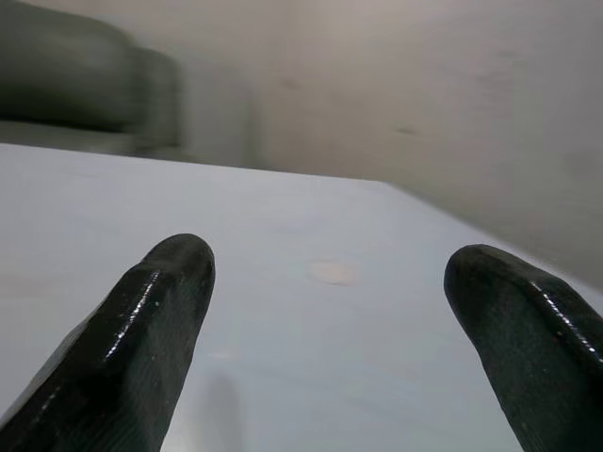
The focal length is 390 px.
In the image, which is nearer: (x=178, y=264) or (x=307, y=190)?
(x=178, y=264)

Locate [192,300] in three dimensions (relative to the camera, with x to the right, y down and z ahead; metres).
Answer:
(-0.025, 0.017, 0.084)

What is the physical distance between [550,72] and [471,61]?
0.16m

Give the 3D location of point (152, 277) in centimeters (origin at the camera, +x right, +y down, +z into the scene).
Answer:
(-2.9, 1.0, 7.2)

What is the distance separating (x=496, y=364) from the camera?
8.1 cm

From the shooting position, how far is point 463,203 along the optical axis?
0.85 meters

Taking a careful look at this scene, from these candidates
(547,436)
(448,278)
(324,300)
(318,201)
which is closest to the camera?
(547,436)

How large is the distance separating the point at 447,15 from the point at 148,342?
1.00m

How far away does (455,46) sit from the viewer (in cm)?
85.6

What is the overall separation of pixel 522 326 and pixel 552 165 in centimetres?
87.9

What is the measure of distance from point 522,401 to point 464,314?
0.081 feet

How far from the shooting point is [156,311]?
0.07 m

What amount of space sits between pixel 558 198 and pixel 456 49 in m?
0.39

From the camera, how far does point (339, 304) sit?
0.36 meters

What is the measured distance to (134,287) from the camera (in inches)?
2.71

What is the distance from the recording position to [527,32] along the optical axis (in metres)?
0.79

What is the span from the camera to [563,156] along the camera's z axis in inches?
31.20

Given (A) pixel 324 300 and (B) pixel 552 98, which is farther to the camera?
(B) pixel 552 98

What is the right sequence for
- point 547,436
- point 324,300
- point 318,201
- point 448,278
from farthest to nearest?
point 318,201, point 324,300, point 448,278, point 547,436

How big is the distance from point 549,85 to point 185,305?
93.5 cm

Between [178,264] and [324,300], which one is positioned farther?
[324,300]

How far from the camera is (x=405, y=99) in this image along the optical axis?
95.7 centimetres

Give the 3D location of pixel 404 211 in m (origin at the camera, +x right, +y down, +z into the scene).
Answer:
(0.199, -0.024, 0.774)
